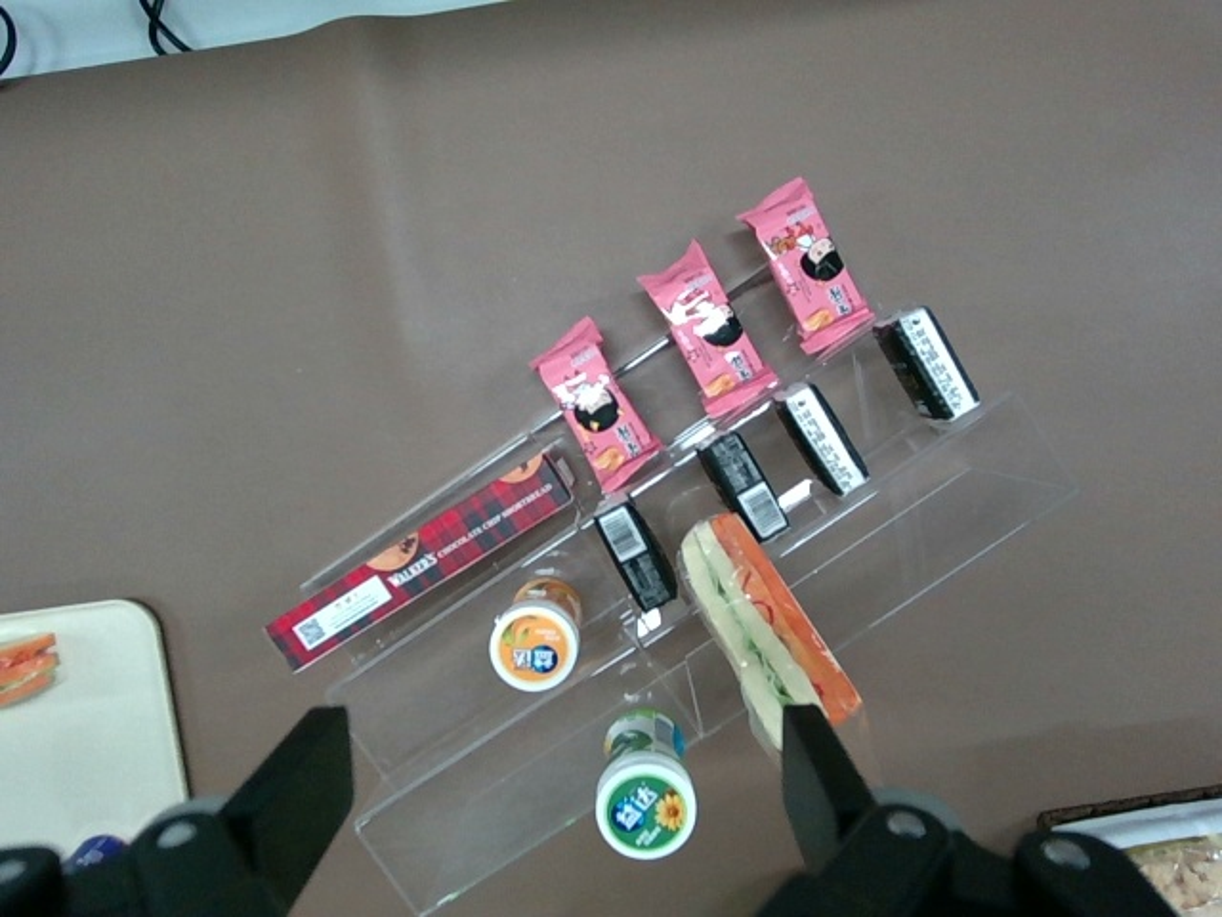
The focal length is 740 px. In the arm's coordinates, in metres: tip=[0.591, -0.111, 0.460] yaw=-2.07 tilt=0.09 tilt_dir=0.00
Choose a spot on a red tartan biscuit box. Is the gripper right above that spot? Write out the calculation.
Red tartan biscuit box: pixel (424, 554)
Spot straight below the gripper: (630, 518)
Offset right in the image: about -0.144 m
Offset up in the image: about -0.028 m
Image right, in the arm's axes = (cos(yaw), sin(yaw)) = (cos(-2.07), sin(-2.07)) = (-0.479, -0.878)
Image up, in the arm's axes = (-sin(yaw), cos(yaw)) = (0.878, -0.479)
Move = offset right * image right + offset up * image up = -0.144 * (-0.479, -0.878) + (-0.028) * (0.878, -0.479) = (0.044, 0.140) m
New position = tip + move = (0.591, -0.111) + (0.044, 0.140) = (0.635, 0.029) m
Length of the move = sqrt(0.044^2 + 0.140^2) = 0.147 m
Lined up (within 0.02 m)? 0.147 >= 0.02, so no
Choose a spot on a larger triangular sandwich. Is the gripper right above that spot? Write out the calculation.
Larger triangular sandwich: pixel (764, 640)
Spot straight below the gripper: (630, 518)
Offset right in the image: about 0.076 m
Offset up in the image: about -0.061 m
Image right, in the arm's axes = (cos(yaw), sin(yaw)) = (cos(-2.07), sin(-2.07)) = (-0.479, -0.878)
Image up, in the arm's axes = (-sin(yaw), cos(yaw)) = (0.878, -0.479)
Move = offset right * image right + offset up * image up = 0.076 * (-0.479, -0.878) + (-0.061) * (0.878, -0.479) = (-0.090, -0.038) m
New position = tip + move = (0.591, -0.111) + (-0.090, -0.038) = (0.501, -0.149) m
Length of the move = sqrt((-0.090)^2 + (-0.038)^2) = 0.098 m
Lined up (within 0.02 m)? 0.098 >= 0.02, so no
